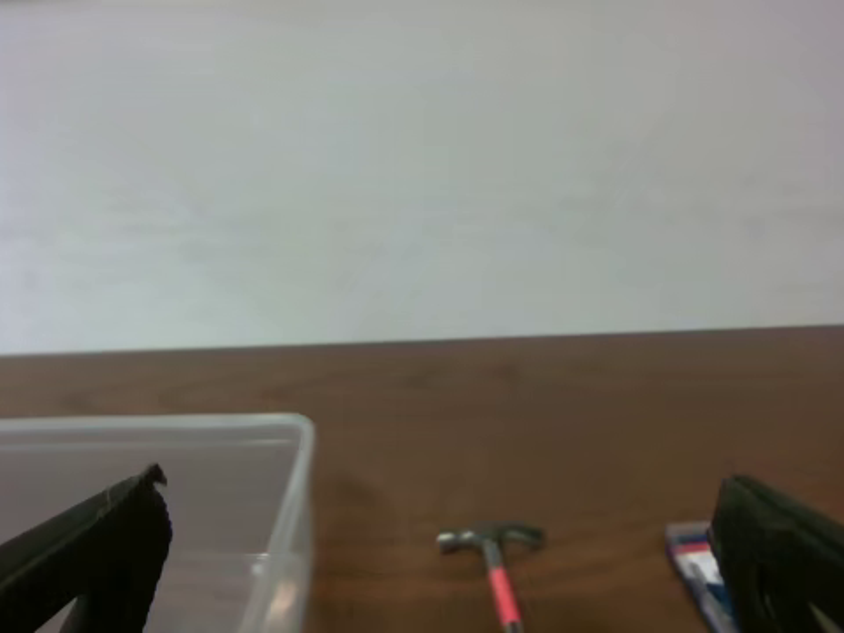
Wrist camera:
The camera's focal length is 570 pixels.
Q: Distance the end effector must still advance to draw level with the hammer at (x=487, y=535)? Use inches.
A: That'd be 8 inches.
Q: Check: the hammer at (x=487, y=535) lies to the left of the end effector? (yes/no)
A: No
